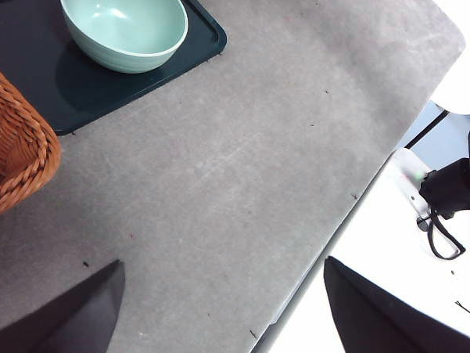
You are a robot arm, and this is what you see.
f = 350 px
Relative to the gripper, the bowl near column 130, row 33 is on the left.
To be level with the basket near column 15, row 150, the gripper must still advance 15.5 centimeters.
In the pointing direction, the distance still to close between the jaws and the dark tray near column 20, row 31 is 27.3 centimeters.
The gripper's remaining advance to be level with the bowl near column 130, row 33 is 33.0 centimeters.
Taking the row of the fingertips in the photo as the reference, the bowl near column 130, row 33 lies above it.
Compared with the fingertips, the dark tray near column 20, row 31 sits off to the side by 20.2 centimeters to the left.
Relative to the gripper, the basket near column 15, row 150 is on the left.
